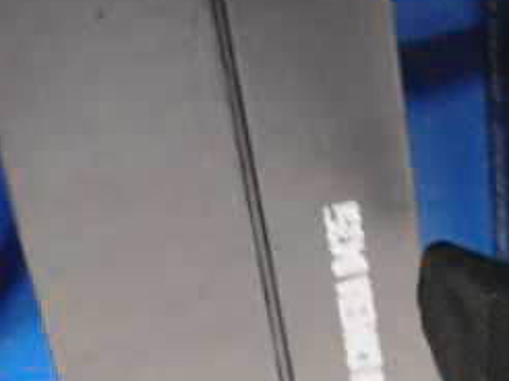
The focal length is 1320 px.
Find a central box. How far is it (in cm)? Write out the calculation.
Pixel: (220, 257)
Opposite edges: (31, 266), (409, 197)
Size in pixels = sqrt((409 - 31)^2 + (266 - 197)^2) = 384 px
Physical size: about 5.0 cm
Distance from the camera = focal length * physical size / size in pixels = 1320 * 5.0 / 384 = 17.2 cm
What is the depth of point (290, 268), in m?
0.173
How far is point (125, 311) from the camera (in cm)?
17.5
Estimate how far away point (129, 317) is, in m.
0.175
